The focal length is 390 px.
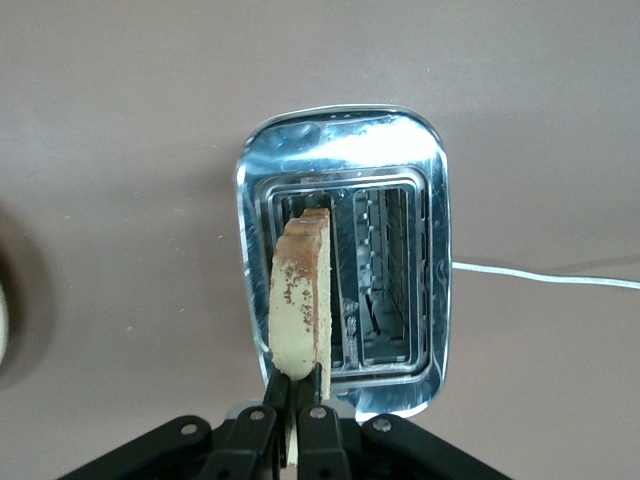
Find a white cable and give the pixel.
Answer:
(545, 277)

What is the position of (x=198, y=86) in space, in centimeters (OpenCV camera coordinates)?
(-13.4, -16.8, 41.6)

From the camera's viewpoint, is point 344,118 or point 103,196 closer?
point 344,118

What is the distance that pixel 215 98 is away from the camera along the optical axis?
0.420 m

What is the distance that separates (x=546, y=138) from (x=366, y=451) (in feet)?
1.436

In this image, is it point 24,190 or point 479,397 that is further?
point 479,397

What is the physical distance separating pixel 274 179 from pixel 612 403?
0.561 m

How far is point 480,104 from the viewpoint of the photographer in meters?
0.421

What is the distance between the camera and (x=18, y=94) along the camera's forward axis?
0.419 meters

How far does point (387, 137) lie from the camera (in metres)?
0.256

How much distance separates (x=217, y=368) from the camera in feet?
1.657

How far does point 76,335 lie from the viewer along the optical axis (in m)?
0.493

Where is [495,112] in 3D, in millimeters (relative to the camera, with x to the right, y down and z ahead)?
(191, -142, 423)

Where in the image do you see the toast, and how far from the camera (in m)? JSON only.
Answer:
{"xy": [300, 300], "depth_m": 0.141}

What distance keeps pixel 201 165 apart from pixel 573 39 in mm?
423

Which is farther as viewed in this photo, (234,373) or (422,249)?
(234,373)

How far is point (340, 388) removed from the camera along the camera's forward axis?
1.005 feet

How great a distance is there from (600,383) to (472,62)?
446 millimetres

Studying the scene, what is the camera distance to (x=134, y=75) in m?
0.413
